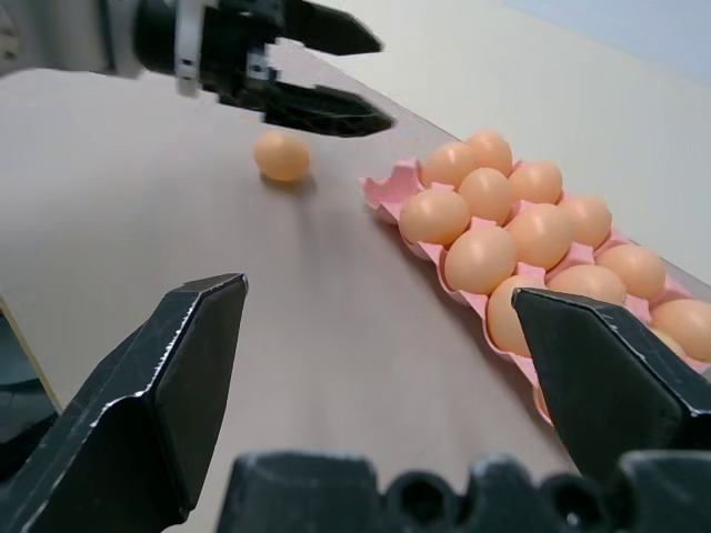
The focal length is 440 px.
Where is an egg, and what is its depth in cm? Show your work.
Position in the image: (480, 260)
Edge pixels: (451, 287), (508, 233)
Size in the image = sqrt((508 - 451)^2 + (287 - 233)^2) = 79 px
Actual size: about 4.9 cm
Depth = focal length * actual size / size in the image = 440 * 4.9 / 79 = 27.3 cm
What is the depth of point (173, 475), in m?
0.063
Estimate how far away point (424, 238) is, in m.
0.289
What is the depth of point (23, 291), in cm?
27.1
